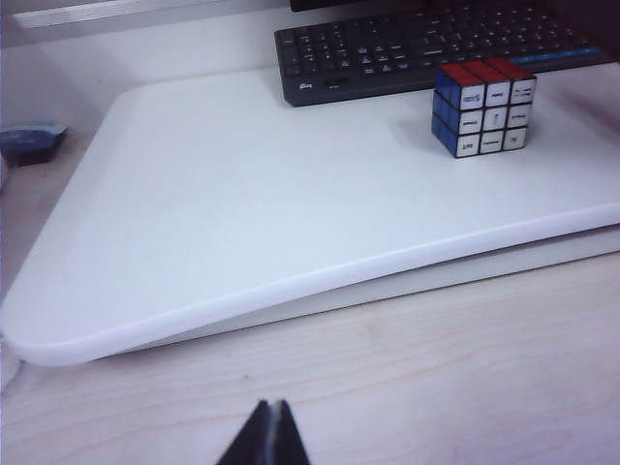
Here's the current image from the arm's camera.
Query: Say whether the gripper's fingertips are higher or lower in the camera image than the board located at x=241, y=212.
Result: Lower.
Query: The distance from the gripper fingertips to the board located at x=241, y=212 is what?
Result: 23.9 centimetres.
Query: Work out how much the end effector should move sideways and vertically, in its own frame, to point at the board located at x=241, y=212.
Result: Left: 4.9 centimetres; down: 6.4 centimetres.
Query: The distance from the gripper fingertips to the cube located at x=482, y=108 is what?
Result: 30.4 centimetres.
